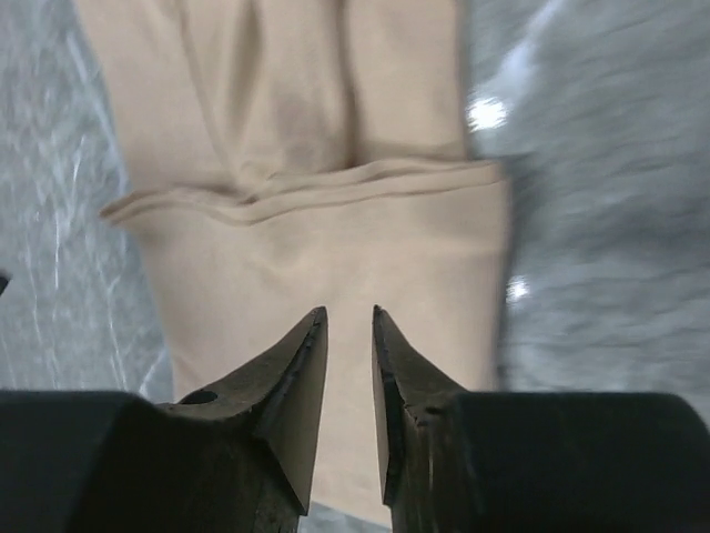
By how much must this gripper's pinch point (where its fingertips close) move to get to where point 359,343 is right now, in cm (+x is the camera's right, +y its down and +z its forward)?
(0.3, 2.6, 9.5)

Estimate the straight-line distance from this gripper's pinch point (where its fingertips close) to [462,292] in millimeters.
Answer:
76

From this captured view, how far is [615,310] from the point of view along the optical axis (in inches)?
6.87

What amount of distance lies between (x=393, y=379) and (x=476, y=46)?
0.465 ft

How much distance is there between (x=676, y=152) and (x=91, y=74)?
0.331 metres

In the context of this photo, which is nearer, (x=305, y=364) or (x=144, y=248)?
(x=305, y=364)

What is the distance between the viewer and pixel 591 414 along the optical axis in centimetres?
3.3

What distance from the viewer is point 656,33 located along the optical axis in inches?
5.60

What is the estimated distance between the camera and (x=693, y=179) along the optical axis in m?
0.149

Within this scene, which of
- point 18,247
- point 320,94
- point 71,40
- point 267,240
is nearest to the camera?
point 320,94

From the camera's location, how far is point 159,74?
0.256 meters

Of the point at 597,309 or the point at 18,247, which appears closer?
the point at 597,309

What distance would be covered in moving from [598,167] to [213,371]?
279mm

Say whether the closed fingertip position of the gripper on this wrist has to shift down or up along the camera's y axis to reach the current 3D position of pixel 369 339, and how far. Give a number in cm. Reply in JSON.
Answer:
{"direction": "down", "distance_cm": 2.3}

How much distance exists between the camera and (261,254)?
0.261m

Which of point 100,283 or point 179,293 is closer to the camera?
point 179,293

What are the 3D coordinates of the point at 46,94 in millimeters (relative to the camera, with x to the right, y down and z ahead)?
(-234, -124, 318)

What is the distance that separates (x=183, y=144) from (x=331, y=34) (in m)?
0.121

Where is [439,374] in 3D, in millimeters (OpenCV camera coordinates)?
(16, 23, 89)

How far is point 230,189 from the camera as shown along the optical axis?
25.6cm

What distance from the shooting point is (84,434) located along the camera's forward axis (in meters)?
0.032

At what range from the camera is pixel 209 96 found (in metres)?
0.243

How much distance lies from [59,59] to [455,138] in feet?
0.942

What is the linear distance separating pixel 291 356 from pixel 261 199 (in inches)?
6.44

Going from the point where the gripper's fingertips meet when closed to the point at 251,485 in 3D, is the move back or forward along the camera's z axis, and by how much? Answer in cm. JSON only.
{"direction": "back", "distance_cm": 9.0}

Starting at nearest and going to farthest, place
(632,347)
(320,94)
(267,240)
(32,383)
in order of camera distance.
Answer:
(632,347) < (320,94) < (267,240) < (32,383)

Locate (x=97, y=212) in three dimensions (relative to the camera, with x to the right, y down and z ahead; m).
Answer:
(-0.205, -0.040, 0.332)
